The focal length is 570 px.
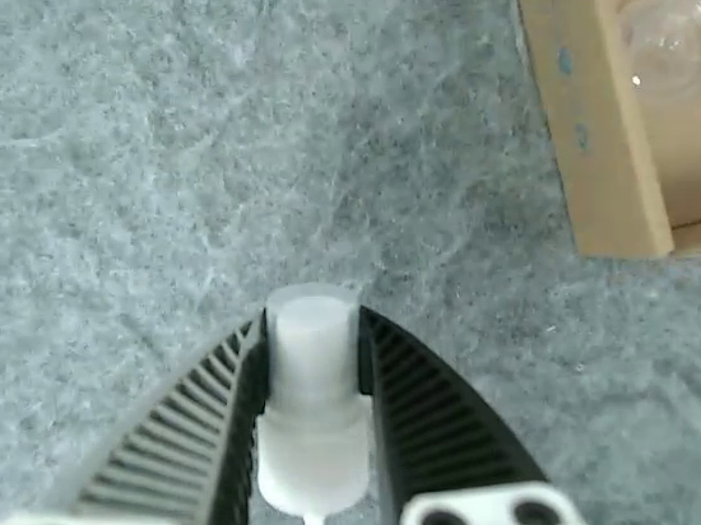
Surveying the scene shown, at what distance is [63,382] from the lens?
197mm

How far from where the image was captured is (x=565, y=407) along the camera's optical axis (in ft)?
0.636

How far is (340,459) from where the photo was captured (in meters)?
0.130

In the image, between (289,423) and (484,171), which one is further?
(484,171)

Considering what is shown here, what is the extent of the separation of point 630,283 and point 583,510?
0.078 metres

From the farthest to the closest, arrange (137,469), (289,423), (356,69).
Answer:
(356,69), (289,423), (137,469)

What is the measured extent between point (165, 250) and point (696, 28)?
0.192 m

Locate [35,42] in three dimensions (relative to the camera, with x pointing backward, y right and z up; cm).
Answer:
(-19.4, -10.6, 7.4)

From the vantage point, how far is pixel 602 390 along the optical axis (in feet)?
0.635

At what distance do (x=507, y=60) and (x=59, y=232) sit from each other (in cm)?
16.1

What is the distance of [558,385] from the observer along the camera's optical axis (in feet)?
0.636

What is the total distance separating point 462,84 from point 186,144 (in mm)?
94

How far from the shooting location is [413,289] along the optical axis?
0.193 meters

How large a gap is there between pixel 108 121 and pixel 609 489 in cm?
20.9

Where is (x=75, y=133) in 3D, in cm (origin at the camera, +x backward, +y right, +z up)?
(-19.4, -9.3, 4.4)

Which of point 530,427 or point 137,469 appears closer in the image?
point 137,469

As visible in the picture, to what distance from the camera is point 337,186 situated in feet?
0.633

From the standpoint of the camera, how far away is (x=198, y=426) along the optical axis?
96mm

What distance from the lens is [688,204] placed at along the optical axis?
7.60 inches

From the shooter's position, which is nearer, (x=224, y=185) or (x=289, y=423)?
(x=289, y=423)

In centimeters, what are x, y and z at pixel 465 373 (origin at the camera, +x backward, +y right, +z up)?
(-19.4, 3.9, -3.8)

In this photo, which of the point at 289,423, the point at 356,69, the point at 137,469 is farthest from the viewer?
the point at 356,69

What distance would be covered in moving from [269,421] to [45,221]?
0.120 m
